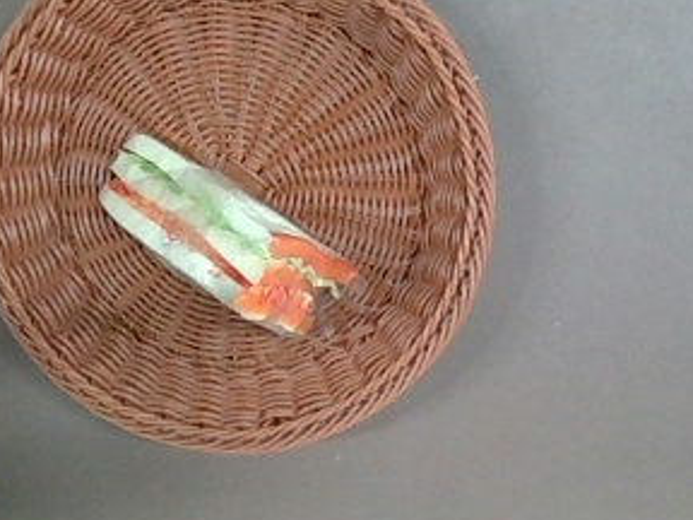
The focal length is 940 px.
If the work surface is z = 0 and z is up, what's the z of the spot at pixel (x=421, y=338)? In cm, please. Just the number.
5.1
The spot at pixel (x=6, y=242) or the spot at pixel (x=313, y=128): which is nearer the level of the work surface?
spot at pixel (x=313, y=128)
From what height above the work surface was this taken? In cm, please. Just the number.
56.6
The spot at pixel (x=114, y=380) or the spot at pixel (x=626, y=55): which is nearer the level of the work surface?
spot at pixel (x=626, y=55)
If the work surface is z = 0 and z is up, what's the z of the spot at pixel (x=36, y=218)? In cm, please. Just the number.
2.5
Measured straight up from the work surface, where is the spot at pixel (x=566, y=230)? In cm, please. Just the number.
0.0
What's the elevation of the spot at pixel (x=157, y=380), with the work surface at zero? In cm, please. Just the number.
2.9
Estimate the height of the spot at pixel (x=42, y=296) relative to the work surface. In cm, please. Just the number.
3.7
